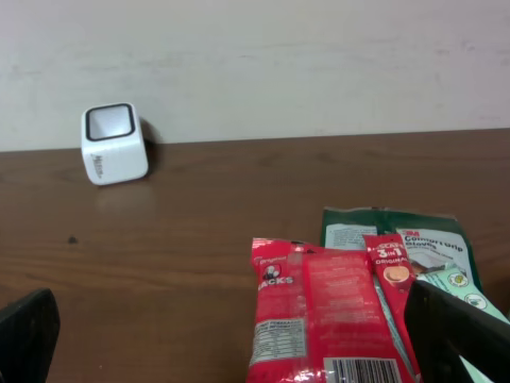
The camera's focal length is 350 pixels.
Which side of centre, right or left, is the only one the white barcode scanner is present in?
1. left
2. right

1

In a mirror-image copy of this photo, is the dark green packet at pixel x=437, y=244 to the right or left of the red snack packet at pixel x=324, y=344?
1. right
2. left

2

In OpenGL-style texture coordinates with v = 0 at the bottom of the image, which has the smaller v, the red snack packet at pixel x=324, y=344 or the white barcode scanner?
1. the red snack packet
2. the white barcode scanner

1

Seen by the camera, which item is not farther right, the dark green packet at pixel x=437, y=244 or the red snack packet at pixel x=324, y=344?
1. the red snack packet
2. the dark green packet

1

Suppose the lens faces south horizontally: is the white barcode scanner more to the west or east of the image centre?
1. east
2. west

1

Using a depth slice that isolates whichever of the white barcode scanner and the dark green packet at pixel x=437, y=244 is nearer, would the slice exclude the dark green packet at pixel x=437, y=244?
1. yes
2. no

2

